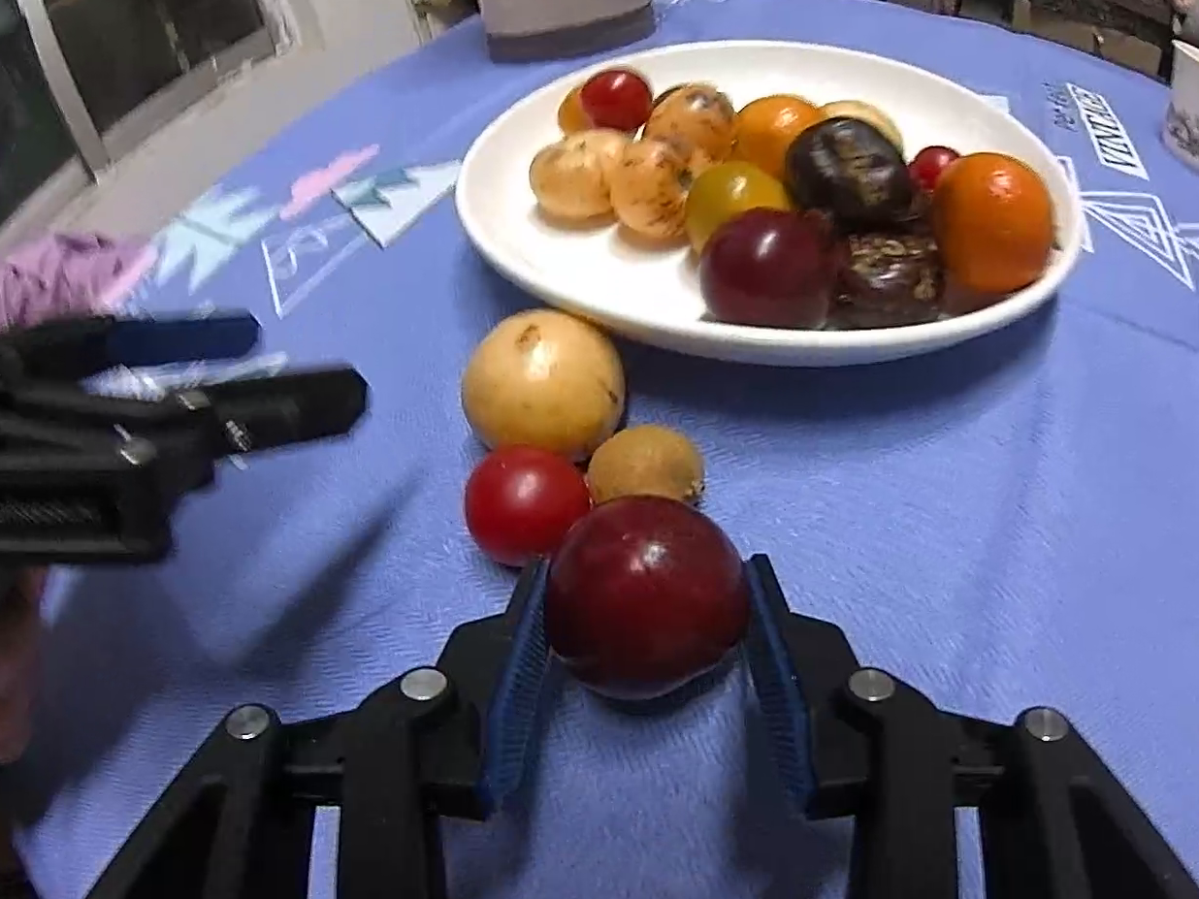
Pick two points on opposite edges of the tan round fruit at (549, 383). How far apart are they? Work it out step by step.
True size ≈ 4.4 cm
Endpoints: (465, 370), (624, 395)
Size in the image = sqrt((624 - 465)^2 + (395 - 370)^2) = 161 px
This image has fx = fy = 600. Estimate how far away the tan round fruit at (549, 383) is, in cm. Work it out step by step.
Depth = focal length * true size / size in the image = 600 * 4.4 / 161 = 16.4 cm
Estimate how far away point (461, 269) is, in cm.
24.2
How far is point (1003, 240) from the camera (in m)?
0.144
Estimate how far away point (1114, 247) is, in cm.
20.7
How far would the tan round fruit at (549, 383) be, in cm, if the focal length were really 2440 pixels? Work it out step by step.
Depth = focal length * true size / size in the image = 2440 * 4.4 / 161 = 66.7 cm
